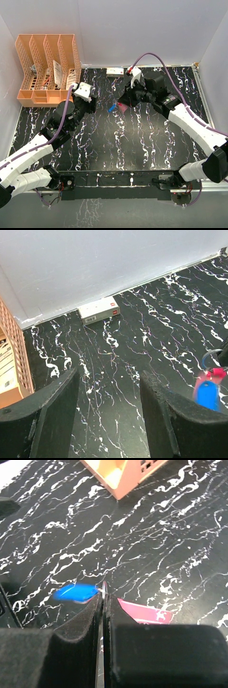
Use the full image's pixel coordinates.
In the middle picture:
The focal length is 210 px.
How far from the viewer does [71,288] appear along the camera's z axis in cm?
63.7

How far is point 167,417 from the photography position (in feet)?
0.249

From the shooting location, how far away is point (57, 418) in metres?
0.090

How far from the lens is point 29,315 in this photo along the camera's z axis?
0.634 metres

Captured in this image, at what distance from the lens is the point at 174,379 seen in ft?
1.526

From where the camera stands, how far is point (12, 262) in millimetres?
518

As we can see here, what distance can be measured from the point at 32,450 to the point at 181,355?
18.94 inches

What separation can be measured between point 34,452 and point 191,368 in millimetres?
462

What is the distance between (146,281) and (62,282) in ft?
0.938

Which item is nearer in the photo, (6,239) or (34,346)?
(6,239)

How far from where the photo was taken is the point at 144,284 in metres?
0.703

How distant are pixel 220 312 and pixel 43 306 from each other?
1.721 feet

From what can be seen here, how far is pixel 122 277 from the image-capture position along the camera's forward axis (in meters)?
0.689

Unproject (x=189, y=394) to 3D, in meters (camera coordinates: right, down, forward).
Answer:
(0.163, 0.109, 0.439)

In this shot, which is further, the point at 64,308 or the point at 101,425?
the point at 64,308

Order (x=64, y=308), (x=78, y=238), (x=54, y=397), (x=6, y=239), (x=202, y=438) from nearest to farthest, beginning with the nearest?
1. (x=202, y=438)
2. (x=54, y=397)
3. (x=6, y=239)
4. (x=78, y=238)
5. (x=64, y=308)

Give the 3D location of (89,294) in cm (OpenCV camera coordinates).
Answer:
(-8.3, -16.2, 67.7)

